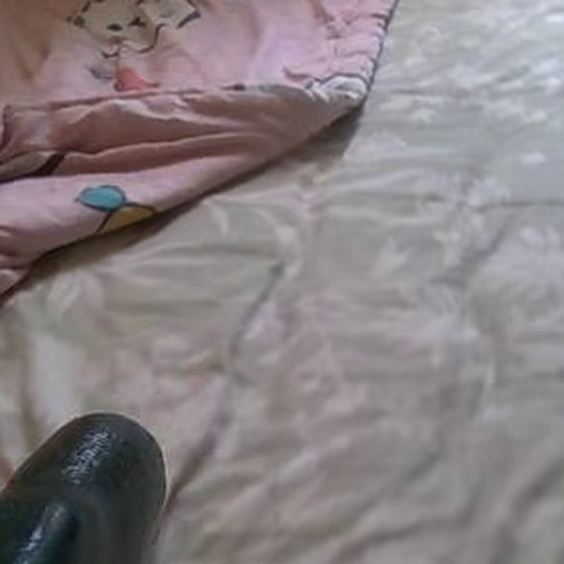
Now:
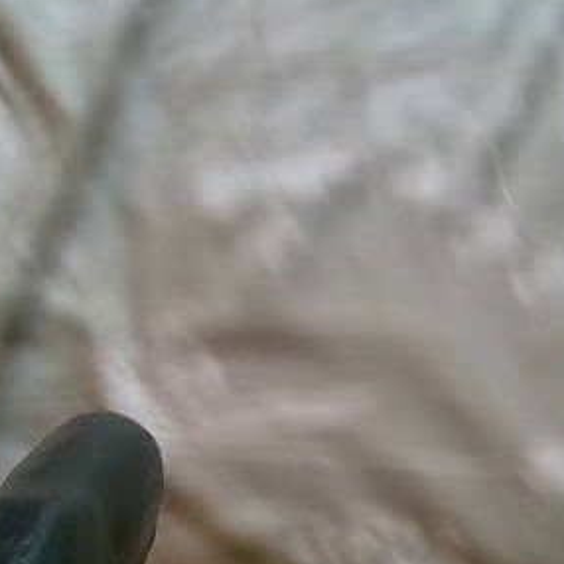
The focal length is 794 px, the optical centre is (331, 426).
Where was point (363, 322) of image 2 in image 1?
out of view
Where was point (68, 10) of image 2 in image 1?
hidden
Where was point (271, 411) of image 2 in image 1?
out of view
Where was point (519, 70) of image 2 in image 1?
[484, 546]
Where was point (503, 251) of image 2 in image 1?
out of view
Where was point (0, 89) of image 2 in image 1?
hidden
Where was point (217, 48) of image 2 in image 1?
[240, 510]
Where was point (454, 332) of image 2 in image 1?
out of view
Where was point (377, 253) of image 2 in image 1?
out of view
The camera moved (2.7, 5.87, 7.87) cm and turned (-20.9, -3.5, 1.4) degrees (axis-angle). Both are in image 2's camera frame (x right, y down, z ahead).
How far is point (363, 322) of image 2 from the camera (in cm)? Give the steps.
Same point in image 1: out of view, so can't triangulate
Depth ≈ 29.8 cm
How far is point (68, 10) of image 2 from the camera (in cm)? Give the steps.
Same point in image 1: hidden, so can't triangulate
Depth ≈ 38.6 cm
